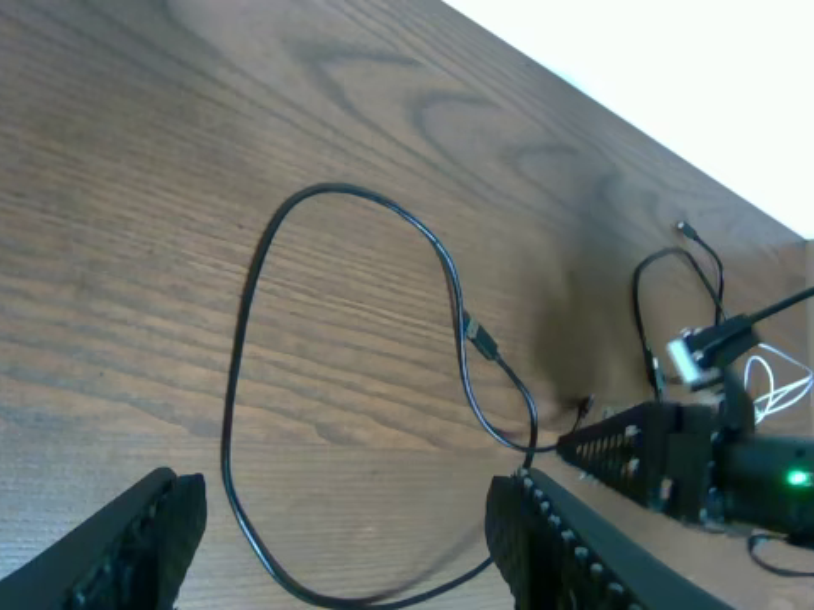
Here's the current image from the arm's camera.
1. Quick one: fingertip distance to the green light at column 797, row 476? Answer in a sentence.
Distance from the claw tips to the green light at column 797, row 476 is estimated at 0.319 meters.
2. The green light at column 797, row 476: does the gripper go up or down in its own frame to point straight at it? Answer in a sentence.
In the gripper's frame, pointing straight at the green light at column 797, row 476 requires the gripper to move down.
